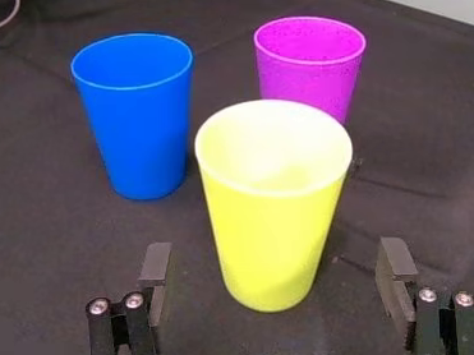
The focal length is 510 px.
**Measure the width of the blue cup from the image. (Unit: meters) Round it.**
0.05 metres.

**Please tell me how long the blue cup is. (Unit: meters) Round it.**
0.10 metres.

